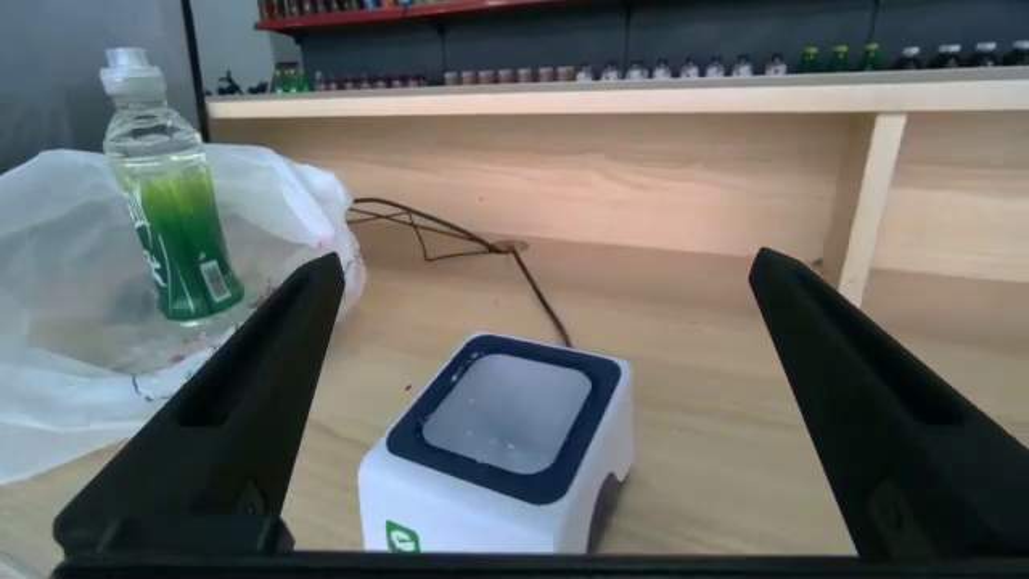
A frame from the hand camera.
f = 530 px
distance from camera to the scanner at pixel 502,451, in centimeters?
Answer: From the viewpoint of this photo, the scanner at pixel 502,451 is 22.7 centimeters away.
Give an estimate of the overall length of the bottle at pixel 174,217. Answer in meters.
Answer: In the real world, the longest dimension of the bottle at pixel 174,217 is about 0.226 meters.
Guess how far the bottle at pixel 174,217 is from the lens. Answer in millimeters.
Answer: The bottle at pixel 174,217 has a depth from the camera of 444 millimeters.
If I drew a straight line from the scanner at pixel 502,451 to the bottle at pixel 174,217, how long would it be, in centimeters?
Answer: In the real scene, the scanner at pixel 502,451 and the bottle at pixel 174,217 are separated by 38.0 centimeters, point to point.
